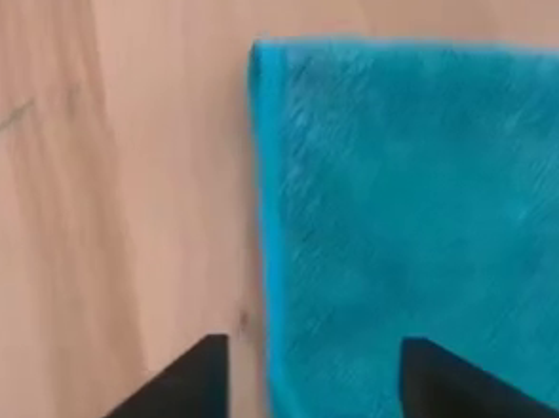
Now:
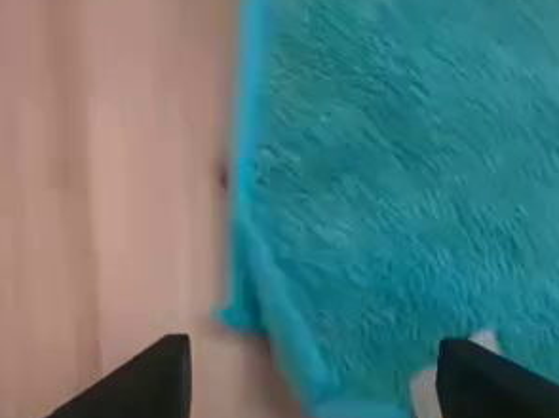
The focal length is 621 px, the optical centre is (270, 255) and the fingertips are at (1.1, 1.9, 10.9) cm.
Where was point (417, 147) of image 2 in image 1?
[411, 293]
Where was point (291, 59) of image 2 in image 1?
[302, 236]
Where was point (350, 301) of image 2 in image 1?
out of view
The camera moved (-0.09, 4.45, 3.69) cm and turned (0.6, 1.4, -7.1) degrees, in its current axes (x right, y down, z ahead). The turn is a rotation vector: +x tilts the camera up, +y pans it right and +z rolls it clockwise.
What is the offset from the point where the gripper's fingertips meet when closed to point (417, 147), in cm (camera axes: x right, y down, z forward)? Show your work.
Same point in image 1: (411, 293)
Lens distortion: small
Corrected for the turn = (411, 293) rotated by (-0.6, -1.4, 7.1) degrees = (389, 315)
Shift in y = 315 - 147 = 168 px
Pixels from centre = 315 - 255 = 60 px
Depth = (focal length × move down - pixels from centre × move ahead) / shift = (621 × 4.45 - 60 × 3.69) / 168 = (2763.45 - 221.4) / 168 = 2542.05 / 168 = 15.1 cm
Right of the camera = (x - centre x) × depth / focal length = (417 - 270) × 15.1 / 621 = 3.6 cm
Down from the camera = (y - centre y) × depth / focal length = (147 - 255) × 15.1 / 621 = -2.6 cm
Offset = (right, down, depth) - fingertips = (3.6, -2.6, 15.1) - (1.1, 1.9, 10.9) = (2.5, -4.5, 4.2) cm
Between the fingers? no
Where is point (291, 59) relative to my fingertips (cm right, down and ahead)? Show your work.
Same point in image 1: (302, 236)
Lens distortion: small
Corrected for the turn = (302, 236) rotated by (-0.6, -1.4, 7.1) degrees = (289, 246)
Shift in y = 246 - 59 = 187 px
Pixels from centre = 246 - 255 = -9 px
Depth = (focal length × move down - pixels from centre × move ahead) / shift = (621 × 4.45 - (-9) × 3.69) / 187 = (2763.45 - (-33.21)) / 187 = 2796.66 / 187 = 15.0 cm
Right of the camera = (x - centre x) × depth / focal length = (291 - 270) × 15.0 / 621 = 0.5 cm
Down from the camera = (y - centre y) × depth / focal length = (59 - 255) × 15.0 / 621 = -4.7 cm
Offset = (right, down, depth) - fingertips = (0.5, -4.7, 15.0) - (1.1, 1.9, 10.9) = (-0.6, -6.6, 4.1) cm
Between the fingers? no
